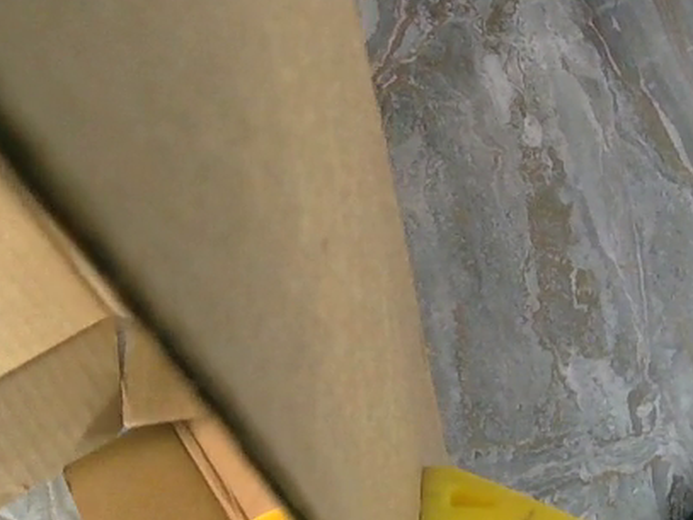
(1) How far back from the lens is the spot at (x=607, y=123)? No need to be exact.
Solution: 0.37 m.
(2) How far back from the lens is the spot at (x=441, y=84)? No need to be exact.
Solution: 0.35 m.
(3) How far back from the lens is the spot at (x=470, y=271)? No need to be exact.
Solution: 0.34 m.
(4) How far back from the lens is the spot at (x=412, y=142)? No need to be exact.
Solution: 0.34 m.
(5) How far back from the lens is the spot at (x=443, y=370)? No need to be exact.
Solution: 0.34 m.
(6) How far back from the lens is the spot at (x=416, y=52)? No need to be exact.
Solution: 0.34 m.
